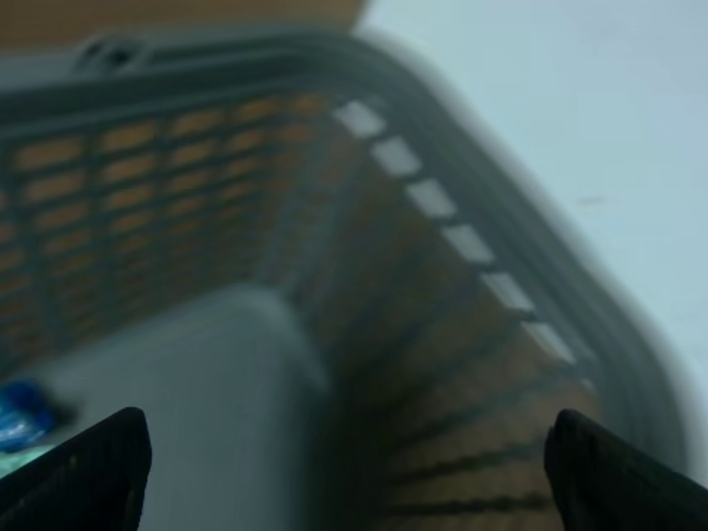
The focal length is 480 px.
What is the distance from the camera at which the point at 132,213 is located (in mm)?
286

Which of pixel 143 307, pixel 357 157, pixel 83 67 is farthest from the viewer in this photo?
pixel 143 307

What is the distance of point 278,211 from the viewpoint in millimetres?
381

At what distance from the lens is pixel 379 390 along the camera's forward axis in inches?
15.72

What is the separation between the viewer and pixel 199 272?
390 mm

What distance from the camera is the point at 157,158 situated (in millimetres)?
265

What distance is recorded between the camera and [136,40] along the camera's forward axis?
21.9cm

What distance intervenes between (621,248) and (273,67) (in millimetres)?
387

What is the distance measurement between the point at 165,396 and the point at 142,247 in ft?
0.41

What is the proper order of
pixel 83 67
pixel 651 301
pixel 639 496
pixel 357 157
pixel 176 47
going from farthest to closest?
pixel 651 301 > pixel 357 157 > pixel 176 47 > pixel 83 67 > pixel 639 496

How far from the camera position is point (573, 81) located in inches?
17.92

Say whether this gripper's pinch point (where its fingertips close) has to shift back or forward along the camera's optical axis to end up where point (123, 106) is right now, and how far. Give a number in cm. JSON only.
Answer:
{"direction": "forward", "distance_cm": 13.2}

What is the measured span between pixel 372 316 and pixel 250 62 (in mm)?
203

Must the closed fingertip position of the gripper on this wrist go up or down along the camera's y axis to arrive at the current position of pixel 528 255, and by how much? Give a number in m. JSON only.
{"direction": "up", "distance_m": 0.039}

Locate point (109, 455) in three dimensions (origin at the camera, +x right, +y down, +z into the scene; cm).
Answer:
(-4.3, 3.4, 8.3)

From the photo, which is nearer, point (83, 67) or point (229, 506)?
point (83, 67)

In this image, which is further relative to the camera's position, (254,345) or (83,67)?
(254,345)

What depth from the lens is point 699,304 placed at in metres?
0.44

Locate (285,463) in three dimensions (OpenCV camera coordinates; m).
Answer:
(-0.054, 0.157, 0.376)

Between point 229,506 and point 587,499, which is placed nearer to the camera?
point 587,499

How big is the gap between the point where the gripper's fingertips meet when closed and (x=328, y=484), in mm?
317

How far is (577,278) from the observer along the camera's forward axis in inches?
10.10

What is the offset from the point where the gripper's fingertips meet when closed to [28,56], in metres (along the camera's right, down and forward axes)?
(-0.133, -0.121, 0.100)

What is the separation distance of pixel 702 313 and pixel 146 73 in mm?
493

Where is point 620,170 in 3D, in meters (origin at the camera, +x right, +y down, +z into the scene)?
(0.252, -0.090, 0.455)

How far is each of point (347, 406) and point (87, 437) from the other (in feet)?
1.17

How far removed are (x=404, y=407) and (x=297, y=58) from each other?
0.874ft
